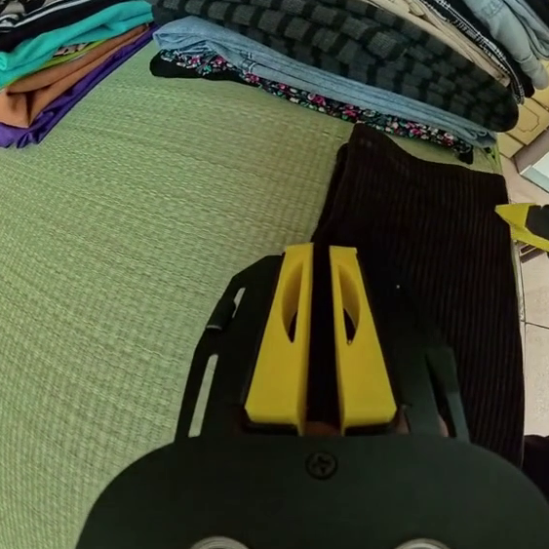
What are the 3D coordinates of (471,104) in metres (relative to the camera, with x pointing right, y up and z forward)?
(0.196, 0.174, 0.198)

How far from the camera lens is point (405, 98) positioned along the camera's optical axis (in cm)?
22.1

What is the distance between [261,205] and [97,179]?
16.8 centimetres

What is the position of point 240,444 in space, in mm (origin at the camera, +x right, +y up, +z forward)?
(-9, -37, 54)

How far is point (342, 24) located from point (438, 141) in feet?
0.564

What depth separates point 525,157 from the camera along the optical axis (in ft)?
3.468

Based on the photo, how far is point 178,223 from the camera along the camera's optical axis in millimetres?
225

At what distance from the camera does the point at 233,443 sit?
0.180 feet

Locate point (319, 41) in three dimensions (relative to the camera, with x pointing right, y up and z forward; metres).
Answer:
(0.031, 0.203, 0.184)

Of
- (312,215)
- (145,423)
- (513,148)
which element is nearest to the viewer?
(145,423)

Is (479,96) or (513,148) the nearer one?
(479,96)

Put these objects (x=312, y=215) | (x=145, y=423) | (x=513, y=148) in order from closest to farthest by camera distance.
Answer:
(x=145, y=423) → (x=312, y=215) → (x=513, y=148)

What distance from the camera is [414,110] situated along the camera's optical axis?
0.753 ft

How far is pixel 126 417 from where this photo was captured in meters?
0.176

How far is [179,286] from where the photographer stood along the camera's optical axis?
0.687ft

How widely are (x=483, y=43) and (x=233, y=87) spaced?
0.907ft

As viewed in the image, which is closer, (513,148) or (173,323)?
(173,323)

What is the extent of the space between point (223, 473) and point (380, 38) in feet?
0.918

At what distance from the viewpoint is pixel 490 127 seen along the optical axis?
0.684 ft

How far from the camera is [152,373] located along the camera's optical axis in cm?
18.8

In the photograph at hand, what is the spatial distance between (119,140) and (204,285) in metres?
0.187

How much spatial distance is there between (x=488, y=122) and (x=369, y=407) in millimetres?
316

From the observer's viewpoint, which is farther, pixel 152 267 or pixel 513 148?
pixel 513 148
